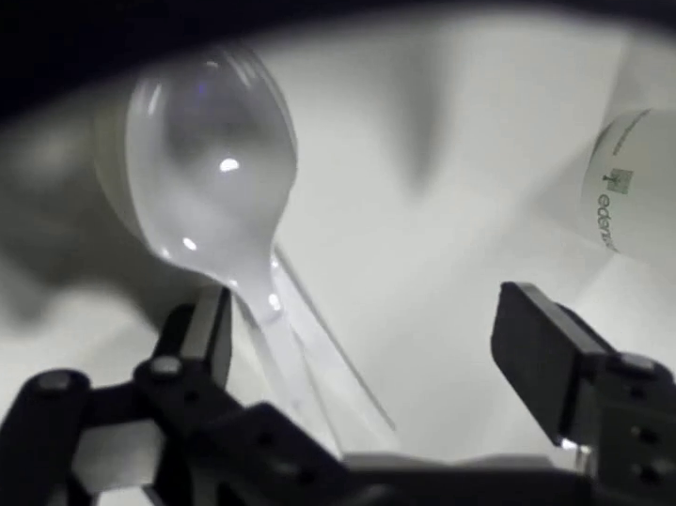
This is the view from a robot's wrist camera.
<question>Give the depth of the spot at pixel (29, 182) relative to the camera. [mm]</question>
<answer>Around 123 millimeters.</answer>
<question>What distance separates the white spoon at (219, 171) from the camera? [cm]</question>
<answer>I'd estimate 14 centimeters.</answer>
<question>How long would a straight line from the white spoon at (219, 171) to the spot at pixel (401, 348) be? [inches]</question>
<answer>4 inches</answer>
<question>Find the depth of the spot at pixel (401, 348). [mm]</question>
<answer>Close to 214 millimeters.</answer>
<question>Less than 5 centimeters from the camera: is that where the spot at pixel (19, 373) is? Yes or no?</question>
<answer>no</answer>
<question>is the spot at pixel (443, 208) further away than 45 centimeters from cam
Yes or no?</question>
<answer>no</answer>
